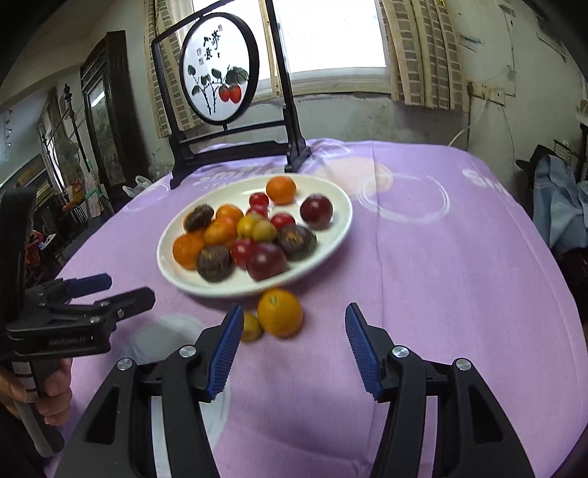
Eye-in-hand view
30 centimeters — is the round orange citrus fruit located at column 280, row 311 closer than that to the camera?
Yes
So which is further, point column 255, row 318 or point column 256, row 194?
Point column 256, row 194 is the more distant one.
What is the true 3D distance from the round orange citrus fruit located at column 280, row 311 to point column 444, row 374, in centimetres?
Estimated: 12.2 centimeters.
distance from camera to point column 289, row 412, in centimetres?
That's 13.3 centimeters.
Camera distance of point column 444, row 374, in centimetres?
The depth is 6.5 centimeters.
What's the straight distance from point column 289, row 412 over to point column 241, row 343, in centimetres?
About 7.5 centimeters.
